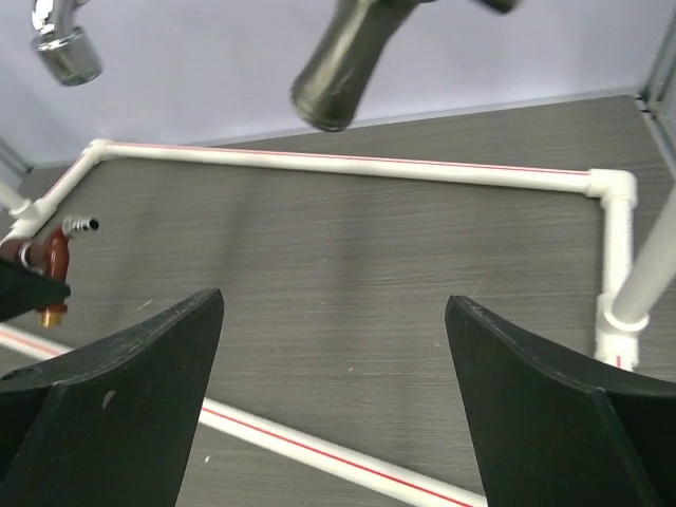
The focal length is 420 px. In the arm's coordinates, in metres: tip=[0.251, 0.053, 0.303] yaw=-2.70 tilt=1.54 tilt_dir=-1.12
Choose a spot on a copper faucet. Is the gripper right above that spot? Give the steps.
Copper faucet: pixel (48, 258)
Spot straight below the gripper: (415, 465)
Error right in the image ≈ -0.322 m
Error up in the image ≈ 0.163 m
Image right, in the arm's axes = (cos(yaw), sin(yaw)) = (cos(-2.70), sin(-2.70)) = (-0.904, -0.427)
Image up, in the arm's axes = (-sin(yaw), cos(yaw)) = (0.427, -0.904)
Move = error right × image right + error up × image up = -0.322 × (-0.904, -0.427) + 0.163 × (0.427, -0.904) = (0.361, -0.010) m
Goal = tip + move = (0.251, 0.053) + (0.361, -0.010) = (0.612, 0.043) m
Distance to move = √(0.361² + (-0.010)²) = 0.361 m
Lined up (within 0.02 m)? 0.361 ≥ 0.02, so no
